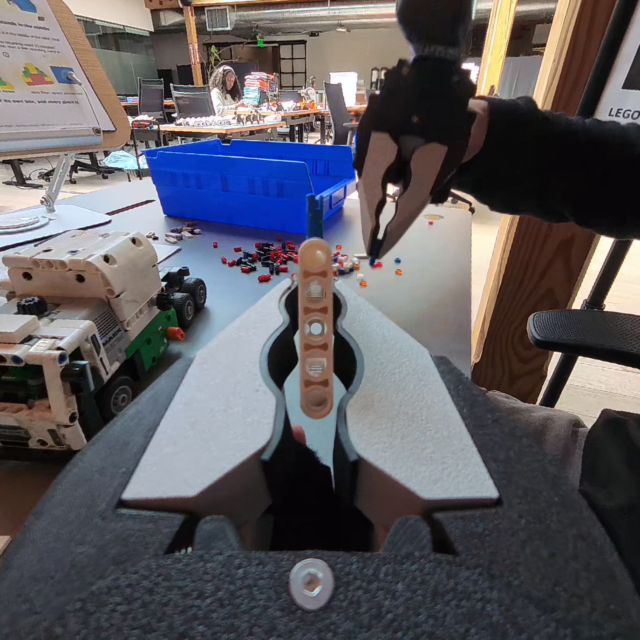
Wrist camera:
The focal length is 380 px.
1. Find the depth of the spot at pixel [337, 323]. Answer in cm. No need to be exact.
11 centimetres
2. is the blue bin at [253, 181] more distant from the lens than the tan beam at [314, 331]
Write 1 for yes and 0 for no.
1
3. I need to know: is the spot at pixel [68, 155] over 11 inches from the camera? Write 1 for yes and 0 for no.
1
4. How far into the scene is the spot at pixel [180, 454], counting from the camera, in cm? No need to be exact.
7 centimetres
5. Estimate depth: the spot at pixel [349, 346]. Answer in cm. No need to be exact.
10 centimetres
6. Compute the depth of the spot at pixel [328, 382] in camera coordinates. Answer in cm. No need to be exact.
10 centimetres
